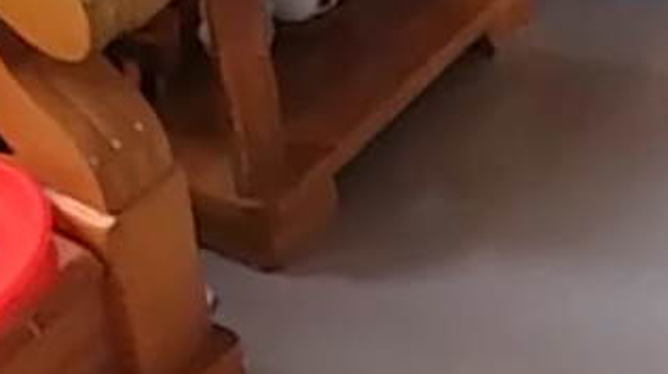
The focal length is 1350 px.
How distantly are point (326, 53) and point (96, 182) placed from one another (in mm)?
642

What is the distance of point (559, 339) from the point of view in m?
1.324

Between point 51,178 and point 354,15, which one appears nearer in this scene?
point 51,178

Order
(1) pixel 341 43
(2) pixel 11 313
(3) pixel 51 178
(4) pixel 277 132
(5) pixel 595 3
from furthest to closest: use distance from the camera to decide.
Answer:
(5) pixel 595 3 > (1) pixel 341 43 > (4) pixel 277 132 > (3) pixel 51 178 > (2) pixel 11 313

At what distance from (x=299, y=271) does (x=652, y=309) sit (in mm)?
341

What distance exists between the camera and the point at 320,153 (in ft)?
4.342

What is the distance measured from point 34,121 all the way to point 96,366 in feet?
0.579

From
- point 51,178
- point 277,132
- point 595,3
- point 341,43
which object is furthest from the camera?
point 595,3

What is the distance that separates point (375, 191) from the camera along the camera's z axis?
144.2cm

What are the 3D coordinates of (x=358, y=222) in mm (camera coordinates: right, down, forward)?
(25, 37, 1406)

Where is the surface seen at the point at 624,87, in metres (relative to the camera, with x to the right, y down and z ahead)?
(0.354, -0.121, 1.702)

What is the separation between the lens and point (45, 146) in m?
0.917

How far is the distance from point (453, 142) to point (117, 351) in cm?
85.1

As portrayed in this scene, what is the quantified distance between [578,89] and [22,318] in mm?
1023

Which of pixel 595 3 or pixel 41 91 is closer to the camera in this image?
pixel 41 91

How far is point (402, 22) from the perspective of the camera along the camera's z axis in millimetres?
1509

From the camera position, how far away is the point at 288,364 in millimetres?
1318

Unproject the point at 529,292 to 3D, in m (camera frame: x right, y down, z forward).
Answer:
(0.191, 0.104, 1.348)

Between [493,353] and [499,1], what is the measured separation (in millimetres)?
395

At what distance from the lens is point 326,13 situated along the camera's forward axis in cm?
150.8

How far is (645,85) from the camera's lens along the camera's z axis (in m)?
1.696

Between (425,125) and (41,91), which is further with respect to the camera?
(425,125)

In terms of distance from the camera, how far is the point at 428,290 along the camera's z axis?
1.347 m
